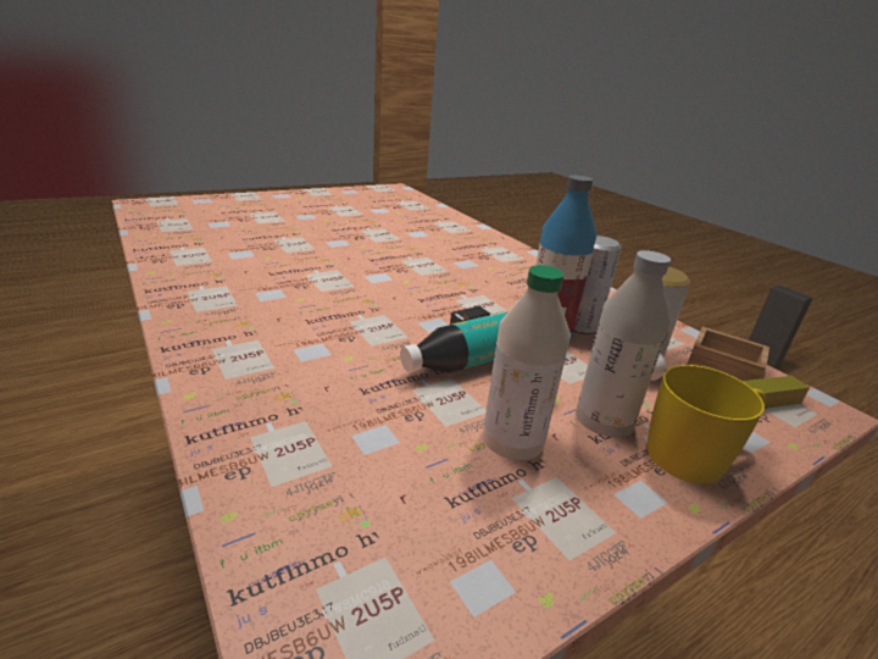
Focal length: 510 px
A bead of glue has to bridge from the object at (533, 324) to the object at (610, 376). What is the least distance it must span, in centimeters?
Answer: 5.2
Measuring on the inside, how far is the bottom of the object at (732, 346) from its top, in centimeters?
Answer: 2.6
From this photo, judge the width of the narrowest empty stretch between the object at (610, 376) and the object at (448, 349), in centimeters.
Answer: 10.0
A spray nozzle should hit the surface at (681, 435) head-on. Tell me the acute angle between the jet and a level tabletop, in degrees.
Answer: 3
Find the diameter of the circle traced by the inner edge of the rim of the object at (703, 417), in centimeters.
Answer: 8.5
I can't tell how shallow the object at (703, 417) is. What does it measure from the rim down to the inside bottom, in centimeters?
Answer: 7.9
